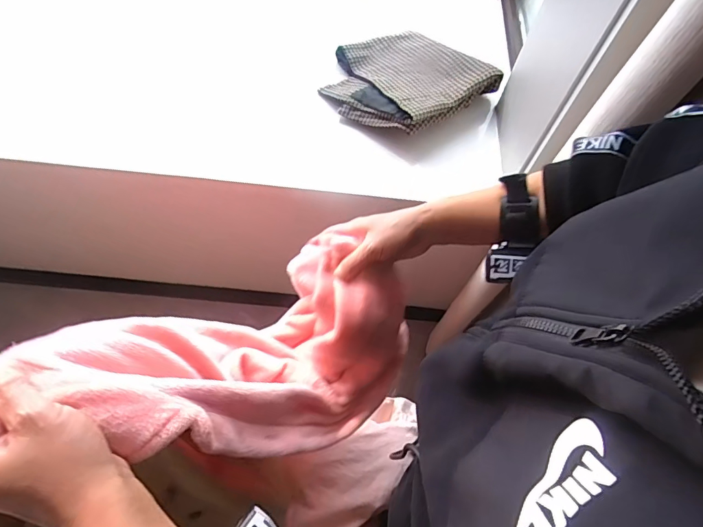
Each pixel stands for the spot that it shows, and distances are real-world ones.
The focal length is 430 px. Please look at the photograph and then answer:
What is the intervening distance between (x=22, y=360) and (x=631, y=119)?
571 millimetres

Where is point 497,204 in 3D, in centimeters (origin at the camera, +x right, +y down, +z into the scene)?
(14.4, -5.8, 41.3)

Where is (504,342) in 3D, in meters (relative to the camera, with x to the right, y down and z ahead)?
(0.091, 0.047, 0.250)

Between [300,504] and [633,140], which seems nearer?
[633,140]

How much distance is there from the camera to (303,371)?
0.52 metres

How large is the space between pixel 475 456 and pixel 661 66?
39.3 cm

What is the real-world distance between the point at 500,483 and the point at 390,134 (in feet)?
2.50

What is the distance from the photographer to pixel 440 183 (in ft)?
3.07

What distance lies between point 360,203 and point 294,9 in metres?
1.14

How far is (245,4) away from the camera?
58.22 inches

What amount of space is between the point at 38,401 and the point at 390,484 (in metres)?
0.49

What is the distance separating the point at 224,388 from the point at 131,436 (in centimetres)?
9.3

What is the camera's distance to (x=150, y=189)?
33.67 inches

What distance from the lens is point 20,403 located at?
0.26 meters

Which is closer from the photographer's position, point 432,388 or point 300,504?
point 432,388

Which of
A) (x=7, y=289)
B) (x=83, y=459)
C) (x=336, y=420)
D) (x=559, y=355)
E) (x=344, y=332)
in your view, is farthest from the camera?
(x=7, y=289)

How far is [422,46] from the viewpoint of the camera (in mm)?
1032

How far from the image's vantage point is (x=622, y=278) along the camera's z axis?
210 millimetres

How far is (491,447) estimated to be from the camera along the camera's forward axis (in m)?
0.23

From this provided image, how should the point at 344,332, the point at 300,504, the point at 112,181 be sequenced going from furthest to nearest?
the point at 112,181 → the point at 300,504 → the point at 344,332

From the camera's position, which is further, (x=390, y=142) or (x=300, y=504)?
(x=390, y=142)

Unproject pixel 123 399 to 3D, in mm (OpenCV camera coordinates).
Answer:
(-153, 92, 297)

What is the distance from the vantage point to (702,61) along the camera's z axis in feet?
1.22
